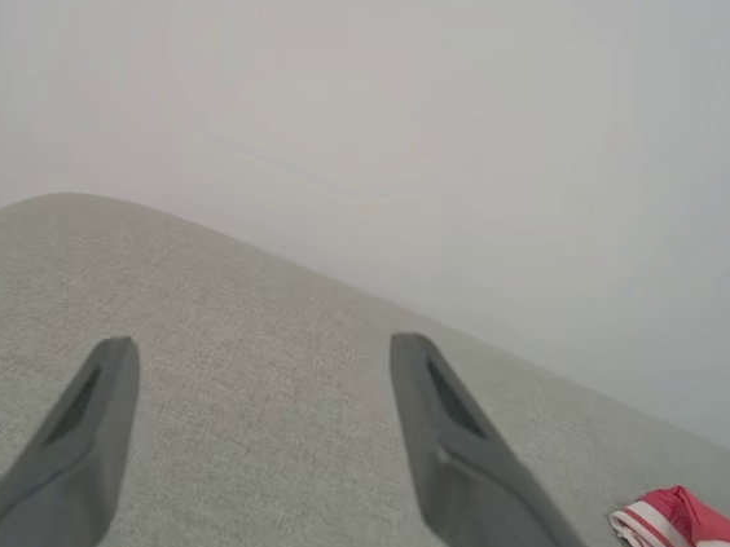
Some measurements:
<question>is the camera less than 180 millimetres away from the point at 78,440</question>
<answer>Yes.</answer>
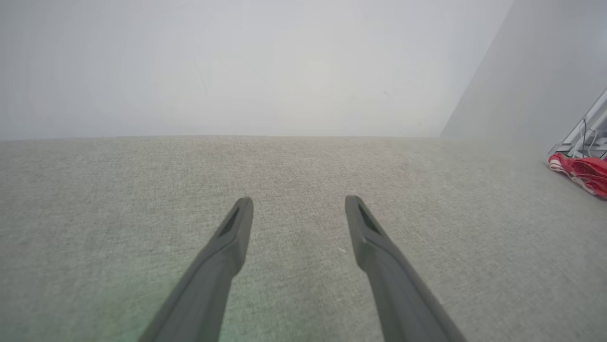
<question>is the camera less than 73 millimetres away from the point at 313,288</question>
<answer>No.</answer>
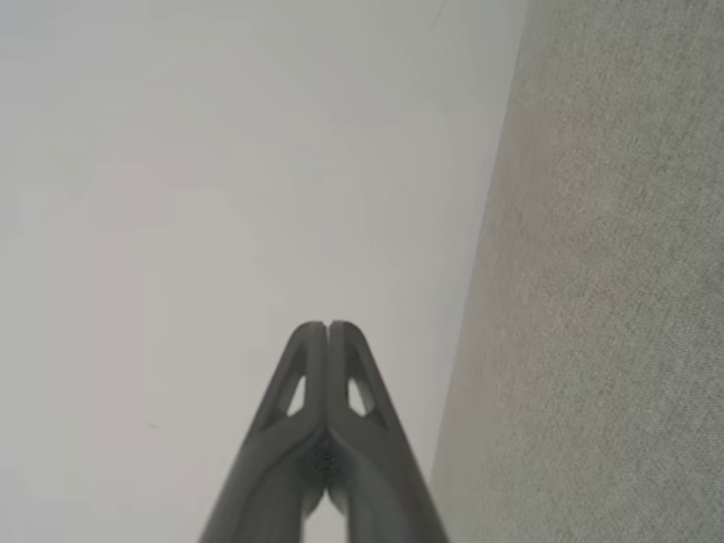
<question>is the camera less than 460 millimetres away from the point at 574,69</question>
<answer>Yes.</answer>
